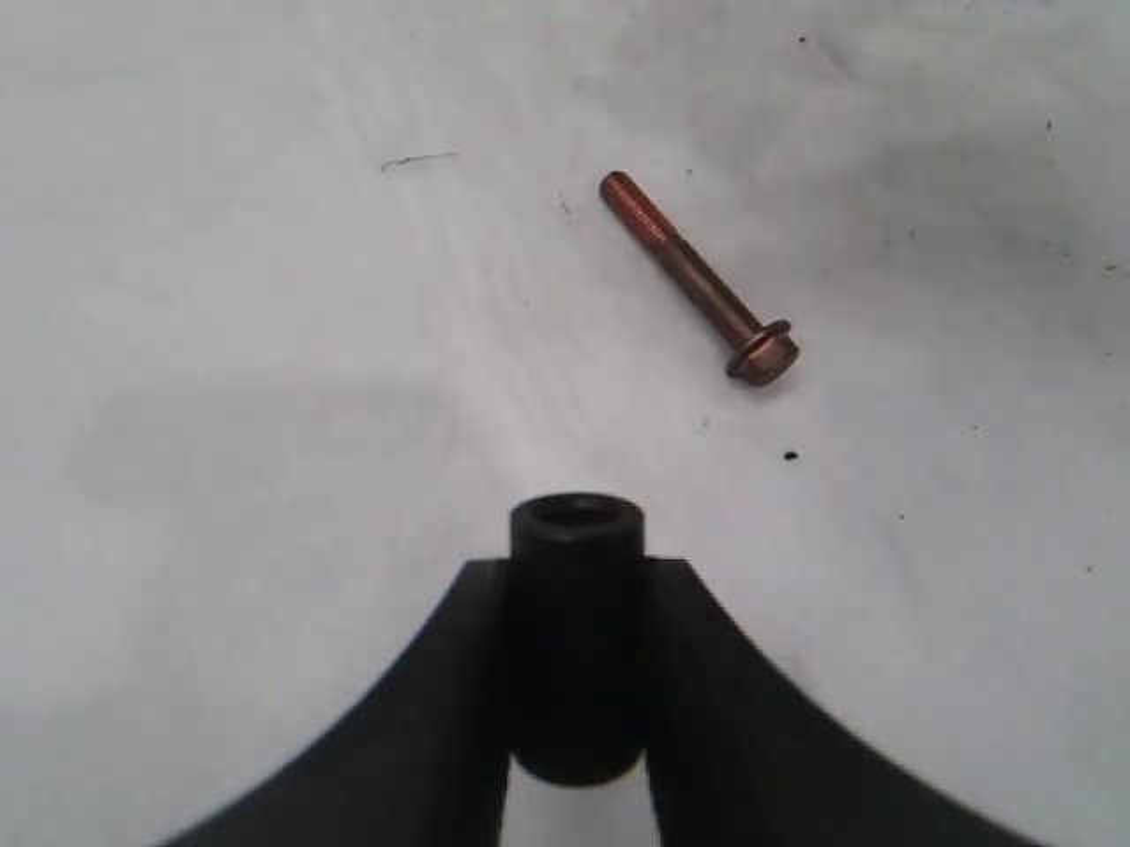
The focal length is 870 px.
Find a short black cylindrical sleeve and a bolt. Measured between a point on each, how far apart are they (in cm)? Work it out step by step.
Short black cylindrical sleeve: at (578, 653), depth: about 10.4 cm
Bolt: at (696, 277), depth: about 22.7 cm
Gap in the image plane: about 6.8 cm
Depth gap = 22.7 - 10.4 = 12.3 cm
Distance = sqrt(gap in the image plane^2 + depth gap^2) = sqrt(6.8^2 + 12.3^2) = 14.1 cm
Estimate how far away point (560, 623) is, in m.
0.104
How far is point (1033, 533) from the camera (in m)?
0.222
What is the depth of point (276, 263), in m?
0.210
